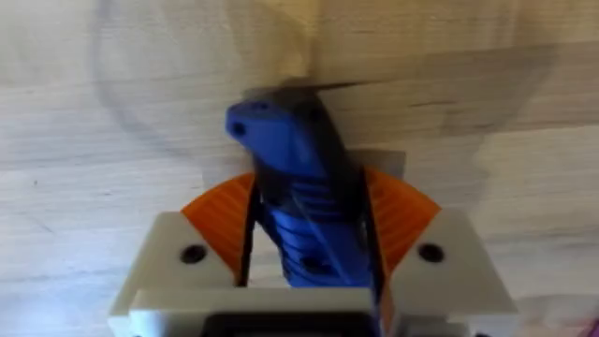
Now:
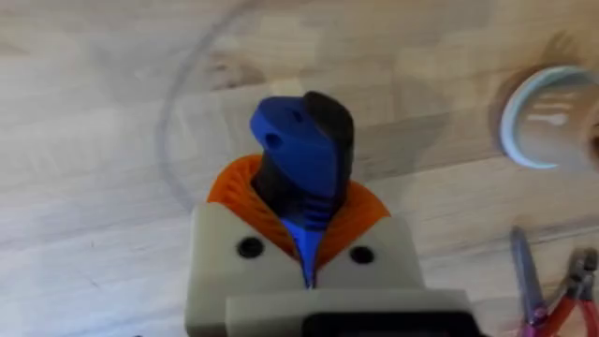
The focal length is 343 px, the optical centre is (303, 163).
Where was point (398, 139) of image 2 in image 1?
[510, 76]
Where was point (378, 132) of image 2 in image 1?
[482, 60]
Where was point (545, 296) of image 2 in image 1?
out of view
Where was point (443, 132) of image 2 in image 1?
[588, 71]
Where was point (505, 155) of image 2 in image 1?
out of view
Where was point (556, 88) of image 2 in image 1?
out of view
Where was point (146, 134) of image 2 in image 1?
[97, 24]
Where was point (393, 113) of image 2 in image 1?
[517, 30]
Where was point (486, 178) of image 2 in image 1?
out of view
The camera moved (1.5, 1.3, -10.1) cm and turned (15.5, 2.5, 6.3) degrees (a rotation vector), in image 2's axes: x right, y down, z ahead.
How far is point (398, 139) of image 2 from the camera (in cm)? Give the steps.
Match in image 1: (510, 76)
Lens distortion: small
With the camera's turn undone = (510, 76) rotated by (-15.5, -2.5, -6.3) degrees = (478, 151)
Shift in x = 478 - 398 = 80 px
Pixels from centre = 478 - 303 = 175 px
Depth = (focal length * move right - pixels from centre * move ahead) / shift = (343 * 1.5 - 175 * (-10.1)) / 80 = (514.5 - (-1767.5)) / 80 = 2282 / 80 = 28.5 cm
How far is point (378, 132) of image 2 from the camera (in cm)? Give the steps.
Match in image 1: (482, 60)
Lens distortion: small
With the camera's turn undone = (482, 60) rotated by (-15.5, -2.5, -6.3) degrees = (449, 140)
Shift in x = 449 - 378 = 71 px
Pixels from centre = 449 - 303 = 146 px
Depth = (focal length * move right - pixels from centre * move ahead) / shift = (343 * 1.5 - 146 * (-10.1)) / 71 = (514.5 - (-1474.6)) / 71 = 1989.1 / 71 = 28.0 cm
